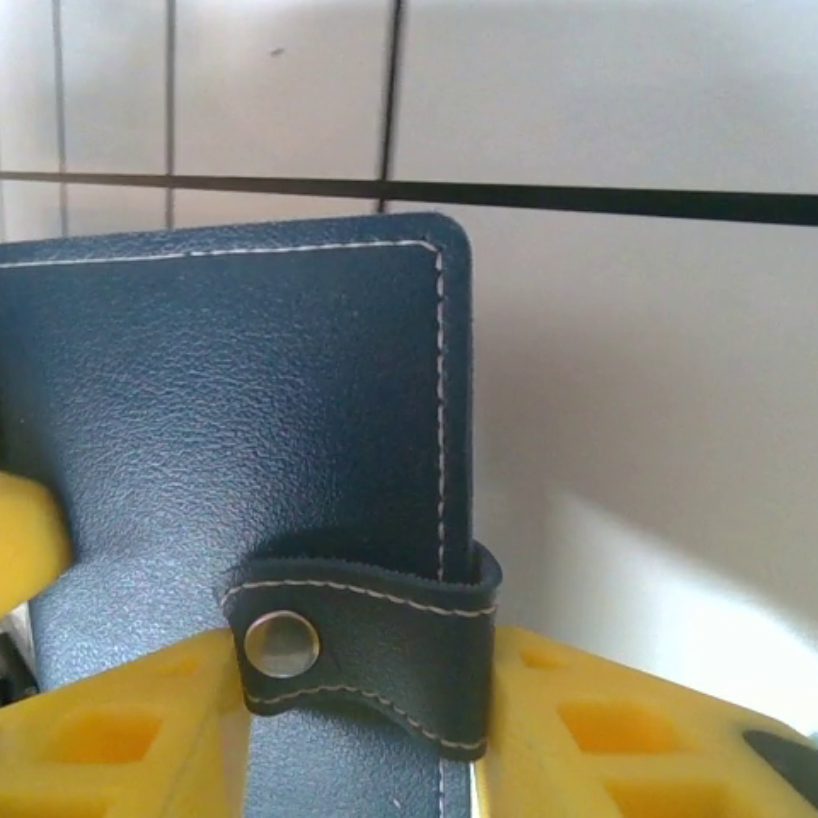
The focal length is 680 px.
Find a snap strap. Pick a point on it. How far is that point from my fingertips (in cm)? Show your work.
Where the fingertips would meet: pixel (360, 664), depth ~ 9.3 cm
Snap strap: pixel (363, 639), depth ~ 8.0 cm
Forward = object depth - fingertip depth = 8.0 - 9.3 = -1.3 cm
Right of the fingertips ~ 0.0 cm
Down from the fingertips ~ -0.8 cm
Straight-line distance = sqrt(forward**2 + right**2 + down**2) = sqrt((-1.3)**2 + 0.0**2 + (-0.8)**2) = 1.5 cm
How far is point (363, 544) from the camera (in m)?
0.083
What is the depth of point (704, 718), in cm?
6.5
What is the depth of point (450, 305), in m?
0.075
